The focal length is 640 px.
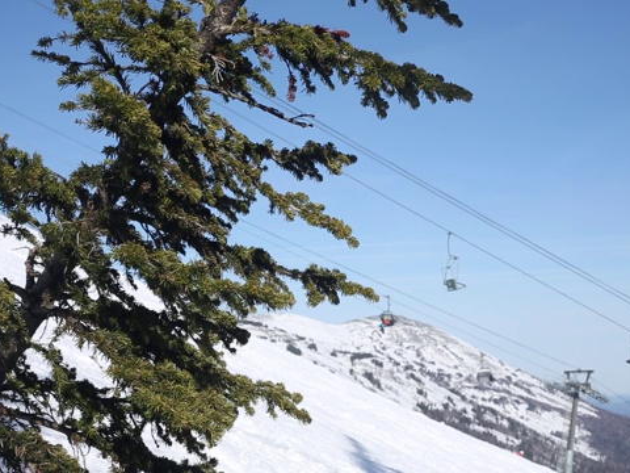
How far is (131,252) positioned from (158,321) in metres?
1.50

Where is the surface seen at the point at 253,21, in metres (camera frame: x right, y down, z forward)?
(-0.66, -2.33, 6.93)

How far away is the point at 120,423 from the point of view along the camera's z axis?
21.4 feet

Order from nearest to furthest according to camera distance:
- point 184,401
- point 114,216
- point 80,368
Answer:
1. point 184,401
2. point 114,216
3. point 80,368

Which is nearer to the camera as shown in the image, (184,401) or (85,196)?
(184,401)

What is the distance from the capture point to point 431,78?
636cm

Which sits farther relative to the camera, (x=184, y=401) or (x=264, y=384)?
(x=264, y=384)

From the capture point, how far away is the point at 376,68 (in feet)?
21.1

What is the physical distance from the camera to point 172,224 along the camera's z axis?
682cm

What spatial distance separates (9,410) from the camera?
6460 mm

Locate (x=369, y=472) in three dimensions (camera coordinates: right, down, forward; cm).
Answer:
(185, 802, 2165)

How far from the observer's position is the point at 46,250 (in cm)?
593

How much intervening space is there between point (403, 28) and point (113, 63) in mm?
3443

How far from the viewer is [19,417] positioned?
659 centimetres

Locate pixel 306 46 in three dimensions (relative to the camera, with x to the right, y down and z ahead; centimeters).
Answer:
(-9, -194, 653)

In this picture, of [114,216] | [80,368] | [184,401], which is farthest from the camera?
[80,368]

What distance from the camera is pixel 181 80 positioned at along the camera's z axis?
611 centimetres

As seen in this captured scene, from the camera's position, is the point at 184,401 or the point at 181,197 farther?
the point at 181,197

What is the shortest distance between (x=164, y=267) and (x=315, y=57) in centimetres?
274

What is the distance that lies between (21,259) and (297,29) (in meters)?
28.9

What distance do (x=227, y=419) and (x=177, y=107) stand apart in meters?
3.15

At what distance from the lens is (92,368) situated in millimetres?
18980

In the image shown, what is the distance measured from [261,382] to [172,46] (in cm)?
368
